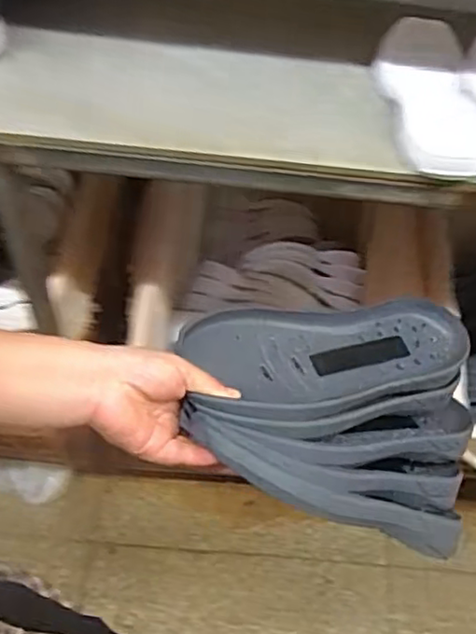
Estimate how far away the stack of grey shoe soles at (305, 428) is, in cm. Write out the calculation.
Opposite edges: (180, 424), (473, 424)
Actual size ≈ 25.4 cm
Size in pixels = 473 − 180 = 293 px
Focal length ≈ 630 px
Depth = focal length × actual size ÷ size in pixels = 630 × 25.4 ÷ 293 = 54.6 cm
